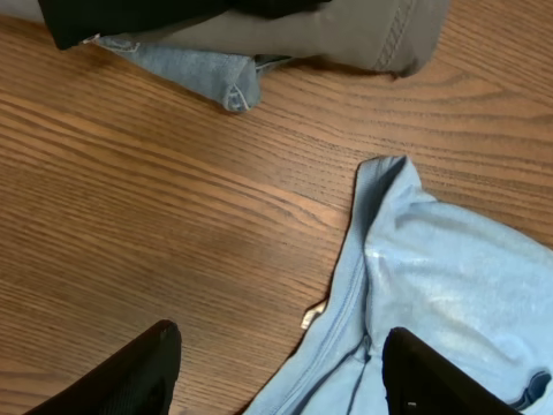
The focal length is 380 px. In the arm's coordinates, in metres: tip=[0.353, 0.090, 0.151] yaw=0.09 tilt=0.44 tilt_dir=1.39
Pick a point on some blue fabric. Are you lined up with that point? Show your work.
Blue fabric: at (216, 74)
Where the gripper would land: (254, 250)
Gap right in the picture ~ -0.024 m
Gap up in the picture ~ 0.104 m
Picture right, in the arm's axes = (cos(yaw), sin(yaw)) = (cos(0.09), sin(0.09)) = (0.996, 0.090)
Picture up, in the arm's axes = (-sin(yaw), cos(yaw)) = (-0.090, 0.996)
Move = gap right * picture right + gap up * picture up = -0.024 * (0.996, 0.090) + 0.104 * (-0.090, 0.996) = (-0.033, 0.101) m
Target = tip + move = (0.353, 0.090) + (-0.033, 0.101) = (0.320, 0.191) m
Distance to move = sqrt((-0.033)**2 + 0.101**2) = 0.106 m
Lined up (within 0.02 m)? 0.106 >= 0.02, so no
